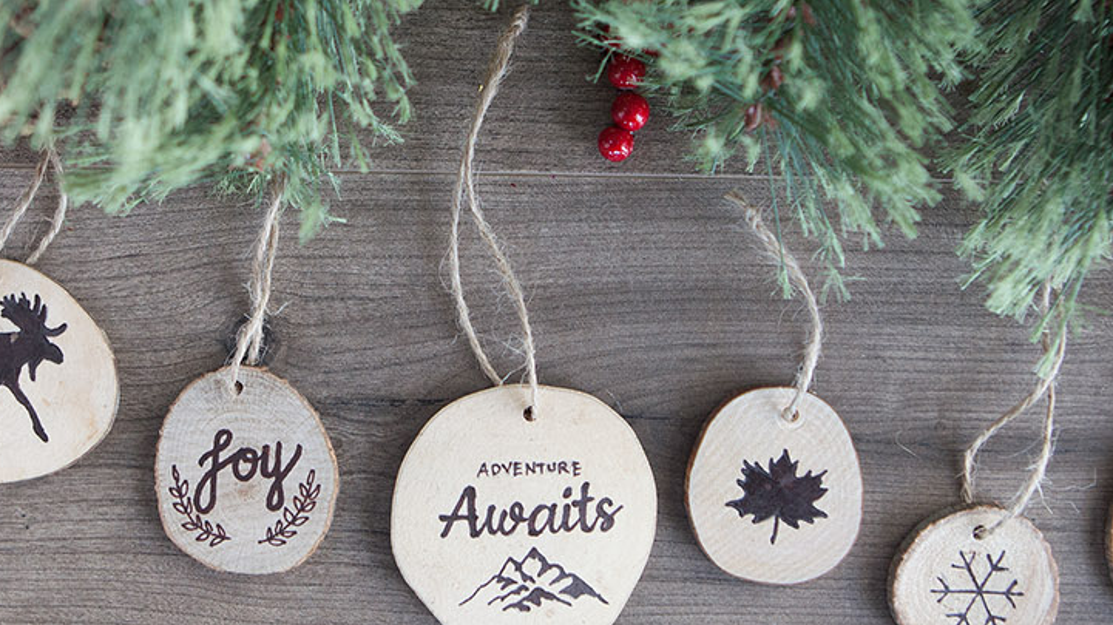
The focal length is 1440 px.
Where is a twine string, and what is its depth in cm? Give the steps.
Location: (483, 229)
Edges: (508, 23), (530, 417)
Size in the image = √((530 − 508)² + (417 − 23)²) = 395 px
Actual size ≈ 10.4 cm
Distance = focal length × actual size ÷ size in the image = 1440 × 10.4 ÷ 395 = 37.9 cm
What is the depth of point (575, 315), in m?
0.390
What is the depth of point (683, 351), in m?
0.390
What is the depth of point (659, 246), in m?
0.390
